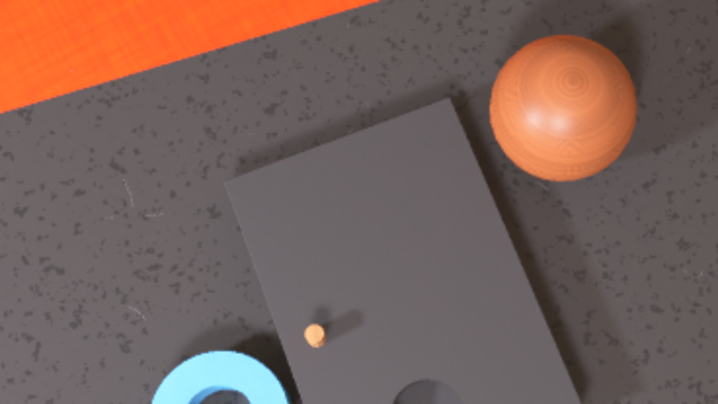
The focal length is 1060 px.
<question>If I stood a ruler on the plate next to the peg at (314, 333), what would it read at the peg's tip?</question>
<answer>1.3 cm</answer>
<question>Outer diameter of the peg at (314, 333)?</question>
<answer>0.8 cm</answer>
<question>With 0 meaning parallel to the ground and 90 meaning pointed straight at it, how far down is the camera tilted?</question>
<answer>74 deg</answer>
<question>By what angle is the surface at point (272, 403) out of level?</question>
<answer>0 deg</answer>
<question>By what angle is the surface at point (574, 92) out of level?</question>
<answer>8 deg</answer>
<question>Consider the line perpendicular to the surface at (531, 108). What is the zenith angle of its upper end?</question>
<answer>37 deg</answer>
